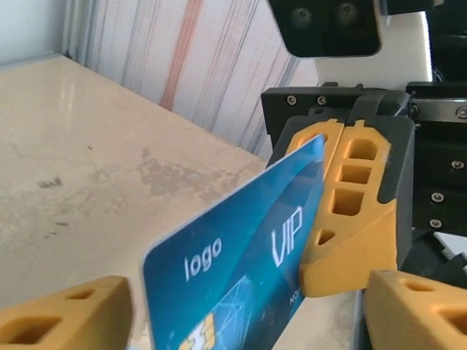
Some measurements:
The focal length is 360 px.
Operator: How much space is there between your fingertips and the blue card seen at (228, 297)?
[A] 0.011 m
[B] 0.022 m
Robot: A
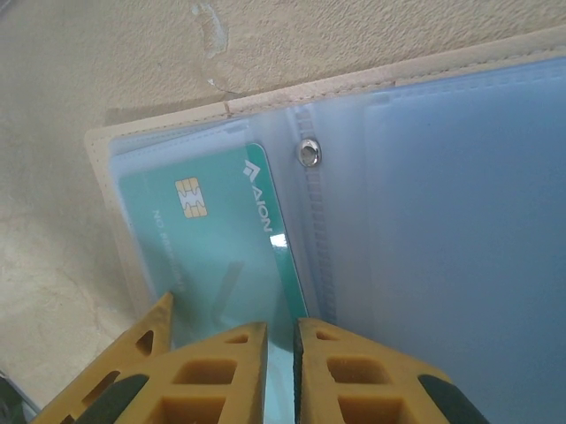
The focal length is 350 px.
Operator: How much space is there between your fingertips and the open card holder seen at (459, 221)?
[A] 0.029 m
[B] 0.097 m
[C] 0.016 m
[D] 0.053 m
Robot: D
